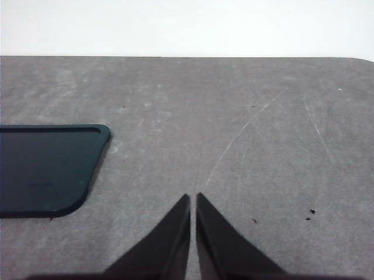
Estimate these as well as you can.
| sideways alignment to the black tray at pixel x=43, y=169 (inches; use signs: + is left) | 6.7 |
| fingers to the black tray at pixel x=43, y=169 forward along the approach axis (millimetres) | 168 |
